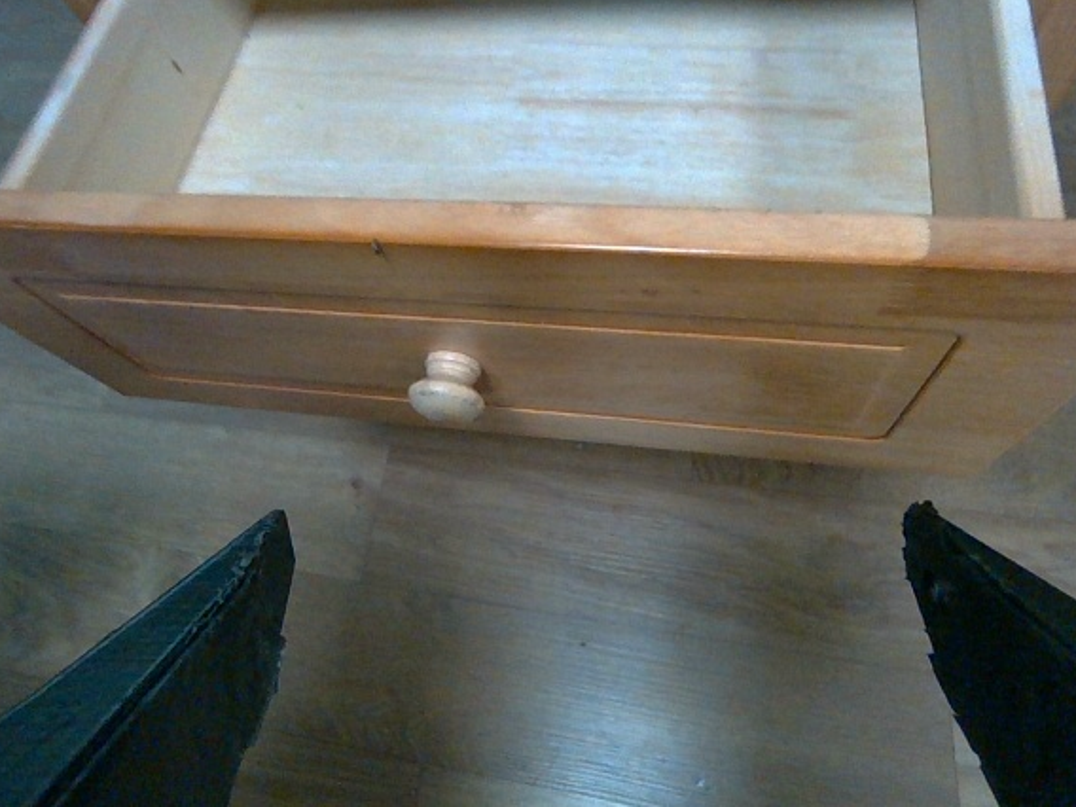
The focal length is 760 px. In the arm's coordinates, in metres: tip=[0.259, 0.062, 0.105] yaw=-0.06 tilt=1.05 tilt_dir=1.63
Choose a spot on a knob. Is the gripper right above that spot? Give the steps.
Knob: pixel (444, 398)
Where the gripper would land: (663, 738)
Error right in the image ≈ -0.054 m
Error up in the image ≈ 0.076 m
Image right, in the arm's axes = (cos(yaw), sin(yaw)) = (cos(-0.06), sin(-0.06)) = (0.998, -0.060)
Image up, in the arm's axes = (-sin(yaw), cos(yaw)) = (0.060, 0.998)
Move = error right · image right + error up · image up = -0.054 · (0.998, -0.060) + 0.076 · (0.060, 0.998) = (-0.049, 0.079) m
Target = tip + move = (0.259, 0.062) + (-0.049, 0.079) = (0.210, 0.141) m
Distance to move = √((-0.049)² + 0.079²) = 0.093 m
Lined up (within 0.02 m)? 0.093 ≥ 0.02, so no
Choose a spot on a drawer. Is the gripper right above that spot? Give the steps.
Drawer: pixel (698, 163)
Where the gripper would land: (663, 738)
Error right in the image ≈ 0.036 m
Error up in the image ≈ 0.197 m
Image right, in the arm's axes = (cos(yaw), sin(yaw)) = (cos(-0.06), sin(-0.06)) = (0.998, -0.060)
Image up, in the arm's axes = (-sin(yaw), cos(yaw)) = (0.060, 0.998)
Move = error right · image right + error up · image up = 0.036 · (0.998, -0.060) + 0.197 · (0.060, 0.998) = (0.048, 0.194) m
Target = tip + move = (0.259, 0.062) + (0.048, 0.194) = (0.307, 0.256) m
Distance to move = √(0.048² + 0.194²) = 0.200 m
Lined up (within 0.02 m)? 0.200 ≥ 0.02, so no
